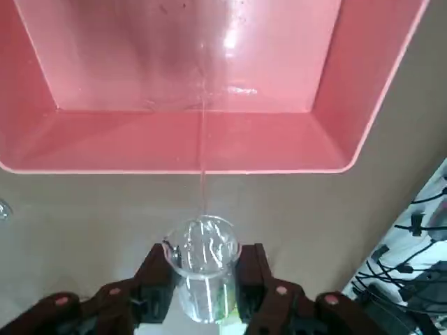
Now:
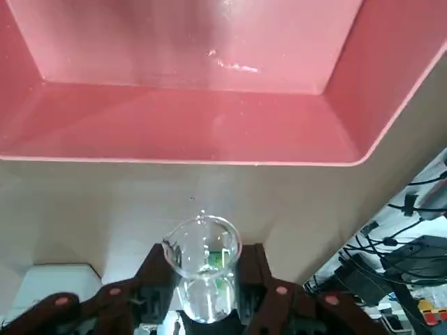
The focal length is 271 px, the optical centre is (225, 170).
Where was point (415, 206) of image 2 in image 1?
[422, 225]
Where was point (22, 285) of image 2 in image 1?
hidden
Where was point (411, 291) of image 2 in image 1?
[439, 330]
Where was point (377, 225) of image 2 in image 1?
[388, 249]
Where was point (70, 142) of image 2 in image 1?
[77, 157]
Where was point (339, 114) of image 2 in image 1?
[326, 127]
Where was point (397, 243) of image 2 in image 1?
[412, 270]
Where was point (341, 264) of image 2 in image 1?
[356, 295]
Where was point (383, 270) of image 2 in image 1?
[404, 302]
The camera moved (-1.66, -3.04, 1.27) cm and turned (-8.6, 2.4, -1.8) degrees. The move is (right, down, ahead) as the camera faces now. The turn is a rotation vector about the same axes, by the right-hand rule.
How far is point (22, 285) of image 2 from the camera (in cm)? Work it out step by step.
Same point in image 1: hidden, so can't triangulate
Depth by eye ≈ 58.4 cm
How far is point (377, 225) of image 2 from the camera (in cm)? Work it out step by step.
Same point in image 1: (388, 249)
Lens distortion: small
With the camera's turn undone = (388, 249) rotated by (8.6, -2.4, 1.8) degrees = (366, 210)
Parallax in y = 210 - 225 = -15 px
Pixels from centre = 210 - 170 = 40 px
Depth = (focal length * move down - pixels from centre * move ahead) / parallax = (271 * (-3.04) - 40 * 1.27) / (-15) = (-823.84 - 50.8) / (-15) = -874.64 / (-15) = 58.3 cm
